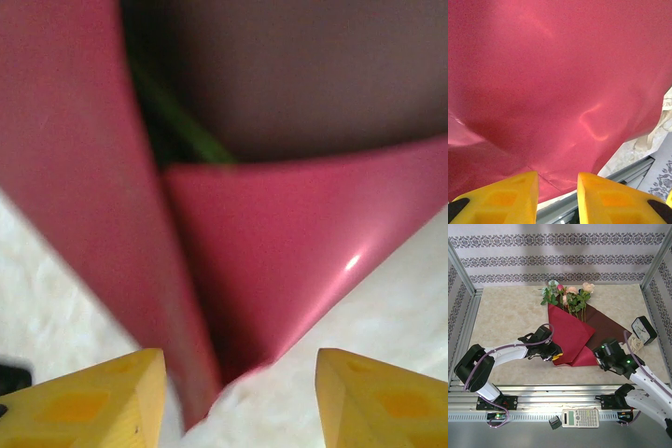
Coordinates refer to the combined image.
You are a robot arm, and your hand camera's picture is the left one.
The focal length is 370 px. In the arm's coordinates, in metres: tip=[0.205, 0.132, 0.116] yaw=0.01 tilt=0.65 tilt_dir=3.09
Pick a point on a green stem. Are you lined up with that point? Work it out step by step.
Green stem: pixel (174, 126)
Spot straight below the gripper: (366, 238)
Offset right in the image ~ -0.130 m
Offset up in the image ~ 0.036 m
Image right, in the arm's axes = (cos(yaw), sin(yaw)) = (cos(0.01), sin(0.01)) = (1.000, 0.010)
Image up, in the arm's axes = (-sin(yaw), cos(yaw)) = (-0.010, 1.000)
Move = offset right * image right + offset up * image up = -0.130 * (1.000, 0.010) + 0.036 * (-0.010, 1.000) = (-0.130, 0.035) m
New position = tip + move = (0.205, 0.132) + (-0.130, 0.035) = (0.075, 0.167) m
Distance to move = sqrt((-0.130)**2 + 0.035**2) = 0.135 m
Lined up (within 0.02 m)? 0.135 >= 0.02, so no
